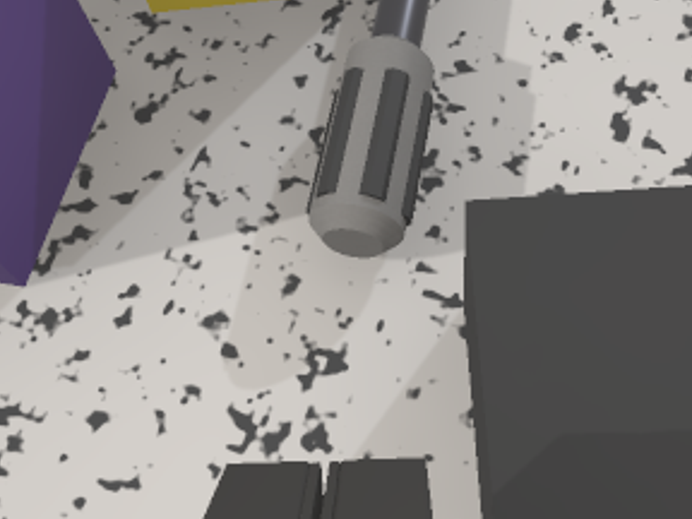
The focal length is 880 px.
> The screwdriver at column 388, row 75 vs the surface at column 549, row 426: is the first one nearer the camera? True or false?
False.
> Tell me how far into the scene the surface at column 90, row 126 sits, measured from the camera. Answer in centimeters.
17.5 centimeters.
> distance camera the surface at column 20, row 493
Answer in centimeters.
14.5 centimeters.
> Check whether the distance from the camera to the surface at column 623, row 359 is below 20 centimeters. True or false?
True.
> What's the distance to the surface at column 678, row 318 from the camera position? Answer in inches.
4.2 inches.
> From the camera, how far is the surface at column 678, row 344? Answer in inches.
4.2 inches.
